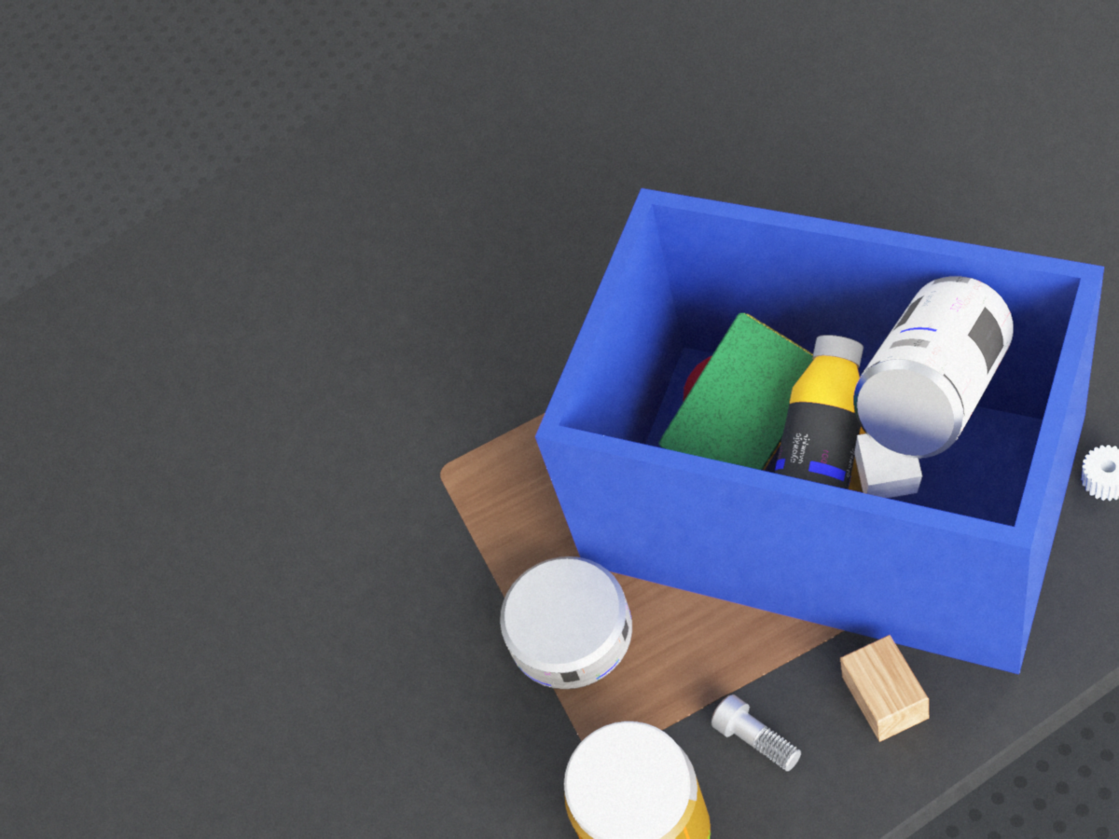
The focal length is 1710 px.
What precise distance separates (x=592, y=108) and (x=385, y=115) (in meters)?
0.180

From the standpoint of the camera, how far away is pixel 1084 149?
1.303 meters

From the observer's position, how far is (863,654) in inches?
42.59

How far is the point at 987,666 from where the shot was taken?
1.095 m

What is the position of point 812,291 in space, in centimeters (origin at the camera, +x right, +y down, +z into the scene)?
(17.0, -8.6, 114.9)

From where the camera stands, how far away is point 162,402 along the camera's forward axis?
1.338m

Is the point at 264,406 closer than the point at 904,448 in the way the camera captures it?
No

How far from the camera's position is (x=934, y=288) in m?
1.064

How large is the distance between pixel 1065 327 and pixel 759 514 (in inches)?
9.34

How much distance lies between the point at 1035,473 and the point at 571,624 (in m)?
0.322

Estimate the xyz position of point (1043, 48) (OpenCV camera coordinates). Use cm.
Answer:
(38.6, -29.6, 136.4)

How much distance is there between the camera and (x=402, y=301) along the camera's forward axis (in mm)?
1347

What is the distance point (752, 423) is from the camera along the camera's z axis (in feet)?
3.685

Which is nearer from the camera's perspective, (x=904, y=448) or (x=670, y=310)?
(x=904, y=448)

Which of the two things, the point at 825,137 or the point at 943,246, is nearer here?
the point at 943,246

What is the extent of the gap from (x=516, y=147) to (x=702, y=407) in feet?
1.242

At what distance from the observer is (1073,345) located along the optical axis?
1013 mm
